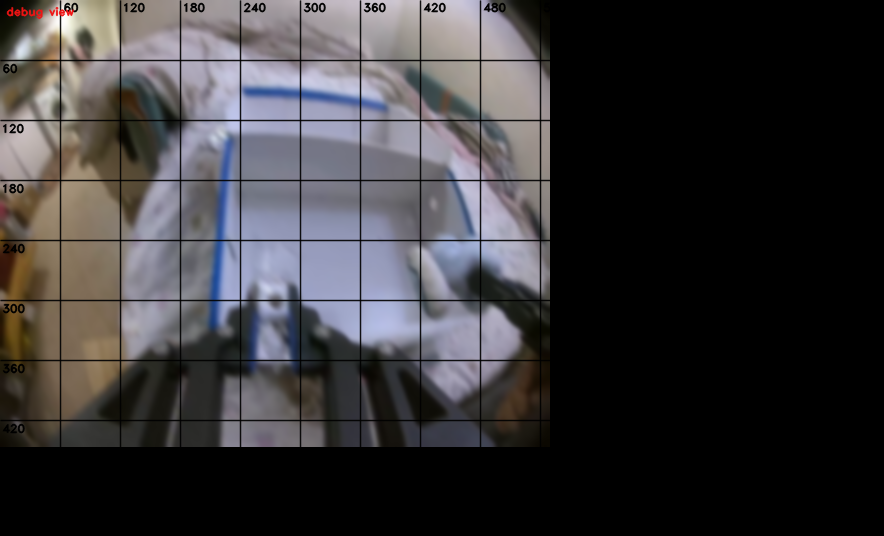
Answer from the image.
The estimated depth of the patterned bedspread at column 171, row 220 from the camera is 320 mm.
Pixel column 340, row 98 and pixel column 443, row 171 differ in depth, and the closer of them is pixel column 443, row 171.
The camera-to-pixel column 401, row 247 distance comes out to 311 mm.
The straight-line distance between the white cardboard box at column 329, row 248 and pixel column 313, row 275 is 50 mm.
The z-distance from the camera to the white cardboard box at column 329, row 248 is 304 mm.
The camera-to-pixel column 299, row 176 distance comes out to 291 mm.
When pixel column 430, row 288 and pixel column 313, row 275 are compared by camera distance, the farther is pixel column 313, row 275.
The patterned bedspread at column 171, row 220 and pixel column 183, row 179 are 104 mm apart.
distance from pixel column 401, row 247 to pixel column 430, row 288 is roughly 211 mm
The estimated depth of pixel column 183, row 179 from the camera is 380 mm.
